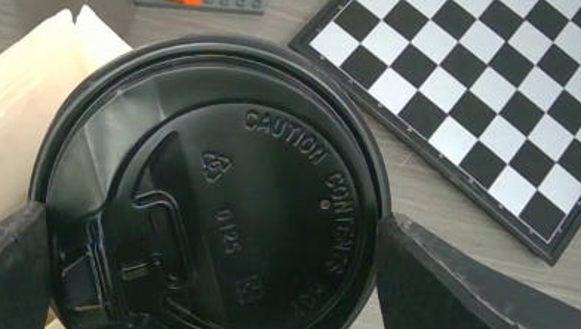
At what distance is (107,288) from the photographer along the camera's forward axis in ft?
0.460

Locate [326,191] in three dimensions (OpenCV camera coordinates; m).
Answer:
(0.008, 0.006, 0.145)

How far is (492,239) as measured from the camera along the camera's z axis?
62.2 cm

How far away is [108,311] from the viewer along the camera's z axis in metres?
0.141

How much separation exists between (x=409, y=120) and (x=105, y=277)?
505 mm

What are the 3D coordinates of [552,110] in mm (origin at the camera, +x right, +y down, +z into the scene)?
(254, -53, 651)

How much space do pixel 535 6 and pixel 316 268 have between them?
24.33 inches

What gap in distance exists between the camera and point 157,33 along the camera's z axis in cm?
61.3

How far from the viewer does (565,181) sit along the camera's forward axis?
2.073 feet

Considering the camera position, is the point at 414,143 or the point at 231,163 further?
the point at 414,143

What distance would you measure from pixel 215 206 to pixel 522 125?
1.816 feet

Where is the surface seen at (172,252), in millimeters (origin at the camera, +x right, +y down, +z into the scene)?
(-27, 20, 142)

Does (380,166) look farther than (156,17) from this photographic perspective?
No

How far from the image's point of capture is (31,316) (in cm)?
12.6

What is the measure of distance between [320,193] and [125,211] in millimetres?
44

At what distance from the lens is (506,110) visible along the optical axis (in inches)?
25.20

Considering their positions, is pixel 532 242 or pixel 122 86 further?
pixel 532 242

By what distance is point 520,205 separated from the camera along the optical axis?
615mm

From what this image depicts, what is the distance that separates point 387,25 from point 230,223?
1.744 feet

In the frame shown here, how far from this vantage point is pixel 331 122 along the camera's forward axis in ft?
0.469

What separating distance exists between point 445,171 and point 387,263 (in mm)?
486
